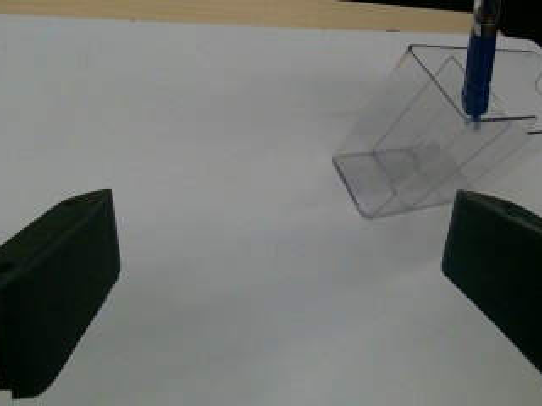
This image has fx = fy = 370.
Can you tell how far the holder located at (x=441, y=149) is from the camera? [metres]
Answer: ~0.21 m
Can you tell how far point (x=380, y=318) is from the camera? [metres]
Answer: ~0.23 m
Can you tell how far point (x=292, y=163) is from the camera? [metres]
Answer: ~0.28 m
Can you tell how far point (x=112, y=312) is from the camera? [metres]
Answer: ~0.18 m
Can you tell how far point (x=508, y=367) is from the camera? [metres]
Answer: ~0.24 m
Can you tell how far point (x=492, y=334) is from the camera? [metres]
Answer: ~0.25 m
